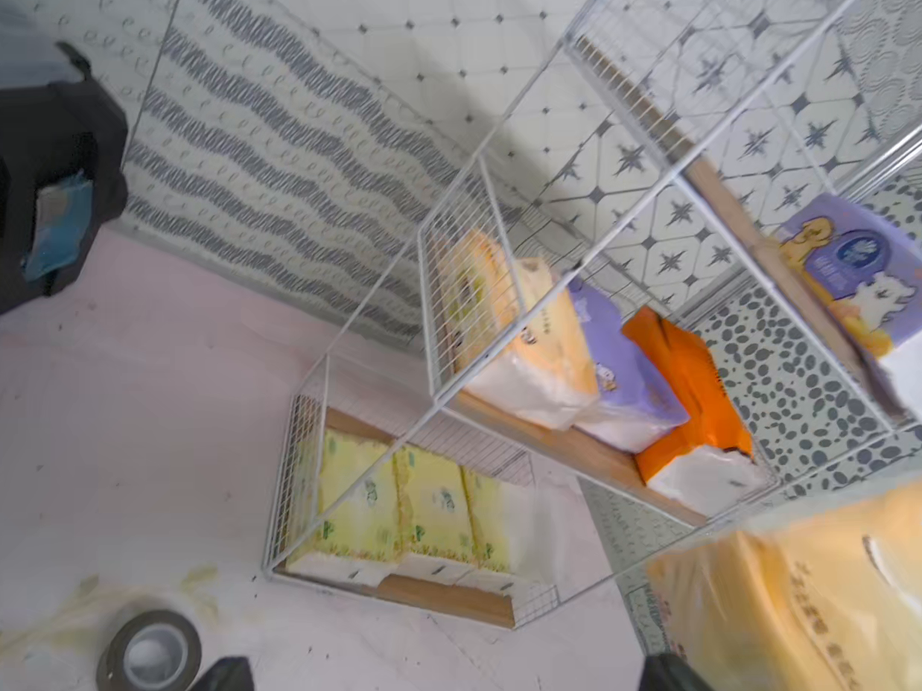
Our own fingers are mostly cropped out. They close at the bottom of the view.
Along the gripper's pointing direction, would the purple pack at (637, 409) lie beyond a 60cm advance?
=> nope
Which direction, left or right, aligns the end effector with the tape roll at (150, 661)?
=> left
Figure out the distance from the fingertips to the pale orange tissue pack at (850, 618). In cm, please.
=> 10.5cm
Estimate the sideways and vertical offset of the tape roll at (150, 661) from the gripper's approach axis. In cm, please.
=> left by 19.4cm / down by 20.4cm
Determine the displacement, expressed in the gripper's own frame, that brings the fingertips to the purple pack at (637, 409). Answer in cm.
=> right by 14.4cm / down by 8.9cm / forward by 27.4cm
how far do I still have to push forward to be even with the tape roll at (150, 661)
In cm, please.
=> 15.9cm
